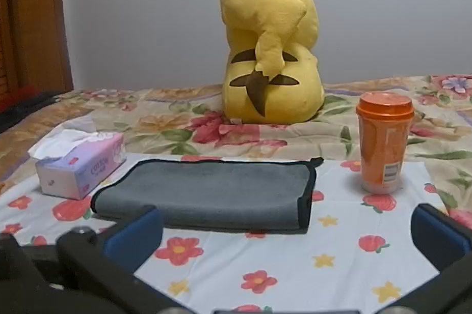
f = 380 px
The physical width of the orange cup comes out to 6.4 cm.
The length of the orange cup is about 14.5 cm.
From where the picture was taken, the orange cup is about 48.3 cm away.
Measured point to point, the yellow plush toy at (268, 9) and the orange cup at (384, 114) are 40.9 cm apart.
